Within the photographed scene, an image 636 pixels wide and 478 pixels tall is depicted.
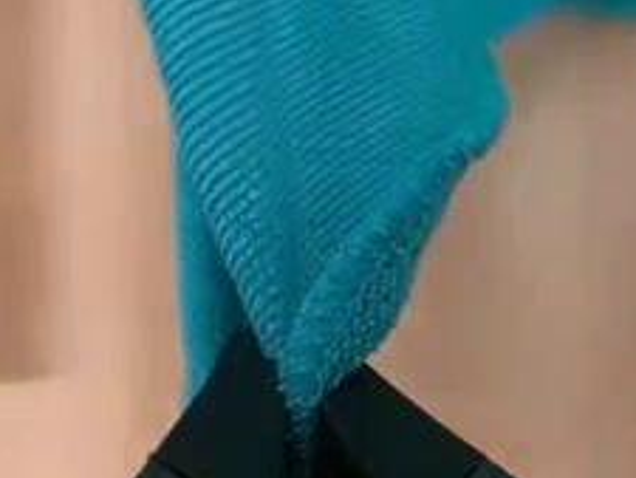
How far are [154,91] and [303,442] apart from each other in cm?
20.1

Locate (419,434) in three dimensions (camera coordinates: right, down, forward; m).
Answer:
(0.008, 0.017, 0.080)

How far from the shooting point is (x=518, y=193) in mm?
233

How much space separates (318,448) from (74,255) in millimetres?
207

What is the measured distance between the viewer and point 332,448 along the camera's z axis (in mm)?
82

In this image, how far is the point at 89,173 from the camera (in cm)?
27.8

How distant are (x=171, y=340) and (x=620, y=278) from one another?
12.1 cm

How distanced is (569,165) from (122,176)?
128 millimetres

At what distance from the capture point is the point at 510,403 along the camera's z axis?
0.753 feet

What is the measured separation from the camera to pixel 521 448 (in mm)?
228

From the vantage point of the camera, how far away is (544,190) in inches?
9.09

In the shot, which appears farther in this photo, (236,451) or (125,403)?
(125,403)

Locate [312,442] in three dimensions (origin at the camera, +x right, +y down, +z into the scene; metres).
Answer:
(-0.001, 0.019, 0.087)

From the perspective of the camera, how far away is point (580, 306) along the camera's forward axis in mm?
226

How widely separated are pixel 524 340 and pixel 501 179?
0.040 m

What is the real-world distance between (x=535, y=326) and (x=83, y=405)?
0.439 ft

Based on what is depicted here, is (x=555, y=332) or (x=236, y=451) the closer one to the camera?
(x=236, y=451)

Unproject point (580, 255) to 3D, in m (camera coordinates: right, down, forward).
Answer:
(0.062, 0.004, 0.227)

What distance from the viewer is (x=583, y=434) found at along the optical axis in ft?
0.732

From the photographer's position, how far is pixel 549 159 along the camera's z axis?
231 millimetres
